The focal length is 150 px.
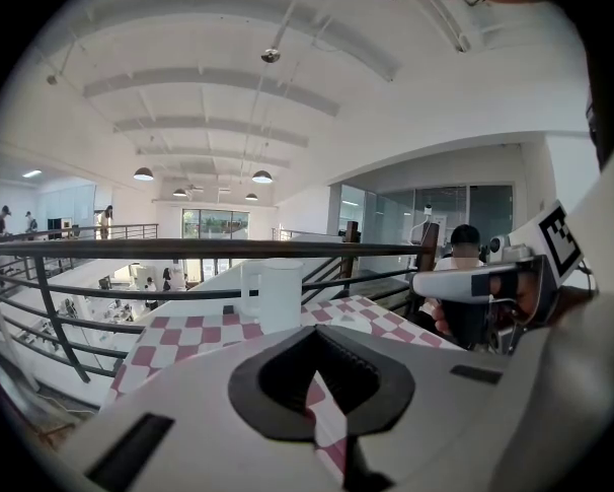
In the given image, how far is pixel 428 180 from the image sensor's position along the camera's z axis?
2.678 meters

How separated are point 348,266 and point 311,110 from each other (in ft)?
11.113

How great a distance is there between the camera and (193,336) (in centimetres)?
39.0

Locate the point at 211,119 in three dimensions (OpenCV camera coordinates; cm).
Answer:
(-243.4, -319.9, 289.4)

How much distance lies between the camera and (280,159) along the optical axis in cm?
501.7

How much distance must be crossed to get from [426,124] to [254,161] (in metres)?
4.914

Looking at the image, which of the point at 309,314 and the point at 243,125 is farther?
the point at 243,125

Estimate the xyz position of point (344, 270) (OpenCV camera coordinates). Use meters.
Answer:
(0.696, 0.447, 2.743)

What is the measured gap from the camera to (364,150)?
213.6 cm

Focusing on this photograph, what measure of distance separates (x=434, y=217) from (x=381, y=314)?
3.511 meters

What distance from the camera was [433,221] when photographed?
9.405 feet

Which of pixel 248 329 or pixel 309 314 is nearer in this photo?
pixel 248 329

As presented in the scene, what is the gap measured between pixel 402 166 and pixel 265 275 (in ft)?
12.930

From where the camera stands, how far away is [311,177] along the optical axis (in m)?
3.761

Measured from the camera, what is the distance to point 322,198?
376.3 centimetres

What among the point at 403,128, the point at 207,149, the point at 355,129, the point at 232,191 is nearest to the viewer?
the point at 403,128

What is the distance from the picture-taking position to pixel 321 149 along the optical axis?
330.3cm

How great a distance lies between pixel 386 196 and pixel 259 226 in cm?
496.0

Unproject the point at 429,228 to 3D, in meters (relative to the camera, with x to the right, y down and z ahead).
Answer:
(1.310, -0.192, 1.381)

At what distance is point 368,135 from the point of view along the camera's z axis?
2034mm

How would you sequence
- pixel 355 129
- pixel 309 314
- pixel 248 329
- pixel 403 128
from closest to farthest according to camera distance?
pixel 248 329
pixel 309 314
pixel 403 128
pixel 355 129

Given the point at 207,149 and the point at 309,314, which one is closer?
the point at 309,314

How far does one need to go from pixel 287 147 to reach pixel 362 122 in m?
2.750
